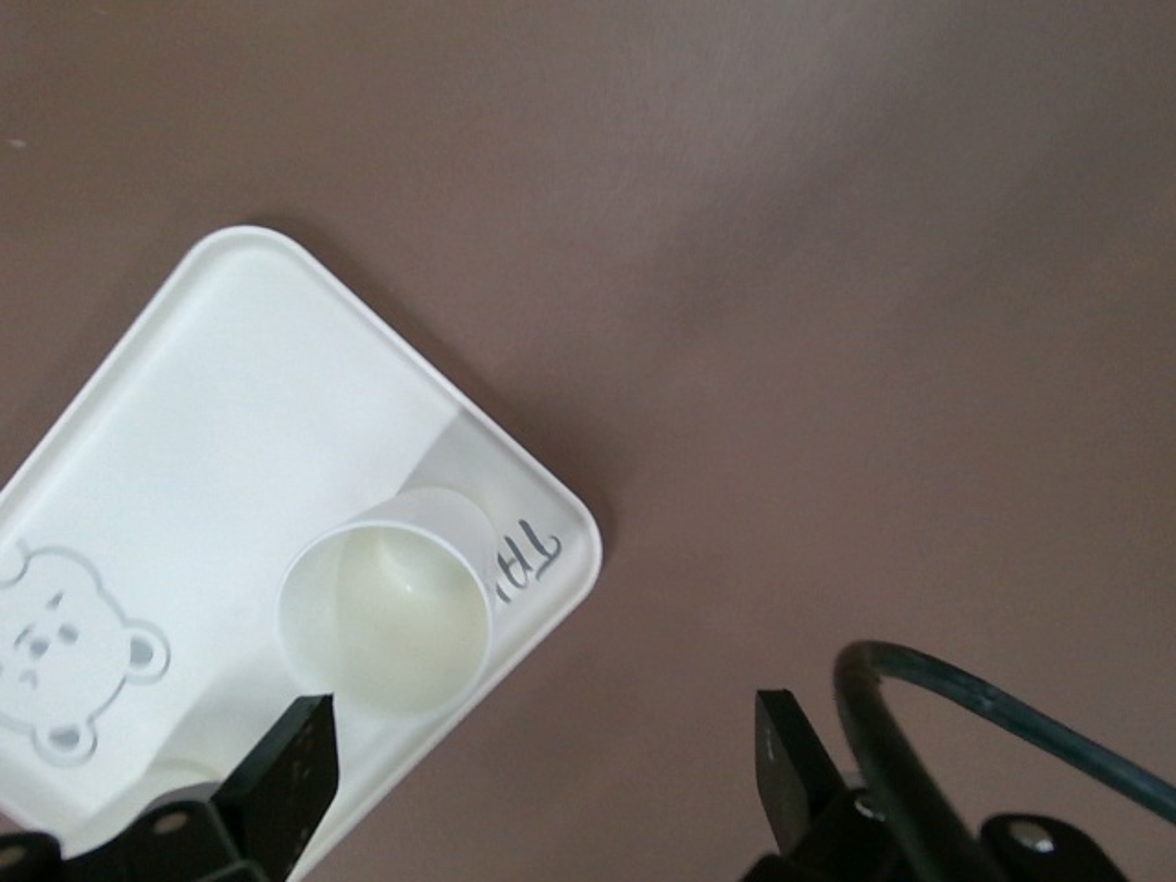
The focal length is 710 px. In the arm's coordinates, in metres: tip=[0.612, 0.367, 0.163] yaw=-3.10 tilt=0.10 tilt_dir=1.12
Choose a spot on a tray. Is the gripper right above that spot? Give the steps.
Tray: at (260, 408)
Going straight down, the gripper lands at: (580, 506)
Offset right in the picture ~ -0.142 m
Offset up in the picture ~ 0.045 m
Picture right, in the arm's axes = (cos(yaw), sin(yaw)) = (cos(-3.10), sin(-3.10)) = (-0.999, -0.042)
Picture up, in the arm's axes = (-sin(yaw), cos(yaw)) = (0.042, -0.999)
Move = offset right * picture right + offset up * picture up = -0.142 * (-0.999, -0.042) + 0.045 * (0.042, -0.999) = (0.144, -0.039) m
Goal = tip + move = (0.612, 0.367) + (0.144, -0.039) = (0.756, 0.328) m
Length of the move = sqrt(0.144**2 + (-0.039)**2) = 0.149 m
Lined up (within 0.02 m)? 0.149 >= 0.02, so no
